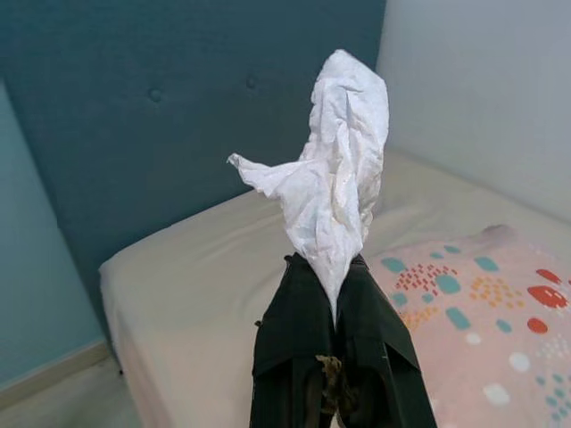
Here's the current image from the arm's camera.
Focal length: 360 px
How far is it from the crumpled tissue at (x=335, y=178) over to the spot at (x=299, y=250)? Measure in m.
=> 0.026 meters
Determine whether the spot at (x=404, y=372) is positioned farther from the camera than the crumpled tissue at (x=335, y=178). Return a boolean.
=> false
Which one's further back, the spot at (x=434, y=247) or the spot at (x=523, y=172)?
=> the spot at (x=523, y=172)
